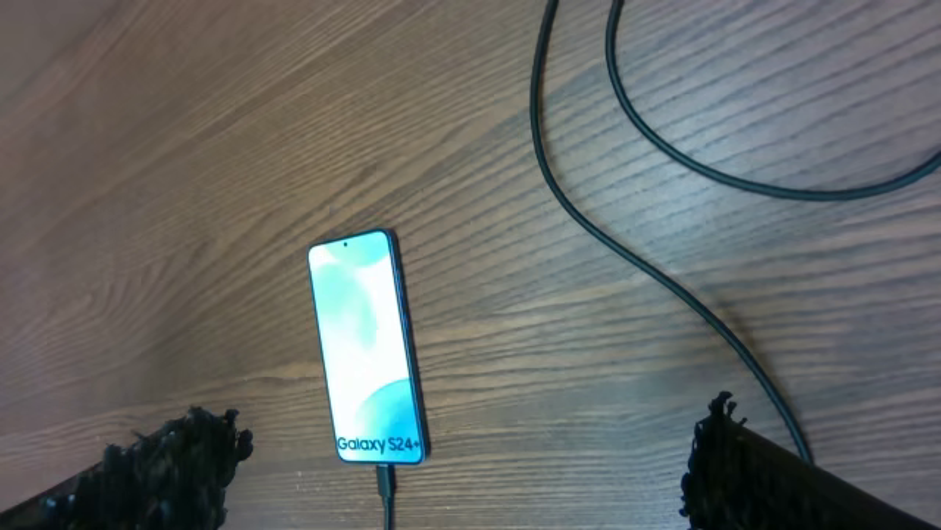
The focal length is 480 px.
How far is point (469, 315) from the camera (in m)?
0.305
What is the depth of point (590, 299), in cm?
27.3
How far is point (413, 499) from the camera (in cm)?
32.7
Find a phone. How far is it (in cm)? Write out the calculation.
Location: (358, 284)
Opposite edges: (350, 236), (384, 462)
Span in pixels = sqrt((384 - 350)**2 + (462 - 236)**2) = 229 px
True span ~ 15.7 cm
Depth = focal length * true span / span in pixels = 480 * 15.7 / 229 = 32.9 cm
